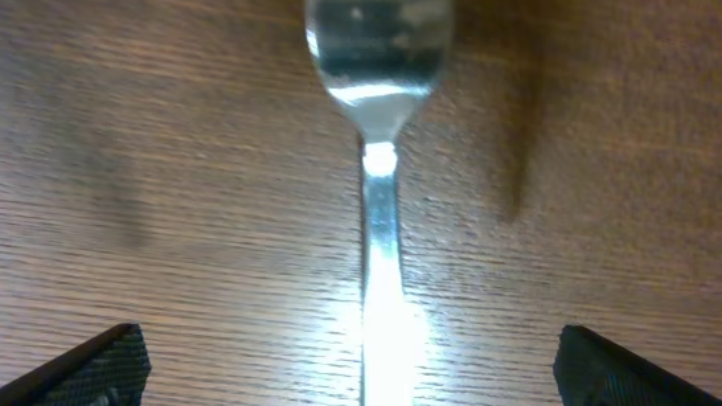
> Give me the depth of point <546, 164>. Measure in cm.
About 11.0 centimetres.
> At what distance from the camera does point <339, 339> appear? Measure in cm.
About 12.9 centimetres.
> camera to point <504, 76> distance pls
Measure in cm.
About 9.9 centimetres.
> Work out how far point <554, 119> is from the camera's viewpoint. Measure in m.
About 0.105 metres.
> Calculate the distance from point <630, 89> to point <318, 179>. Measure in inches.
About 3.1 inches.
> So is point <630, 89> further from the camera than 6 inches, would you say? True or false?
False.
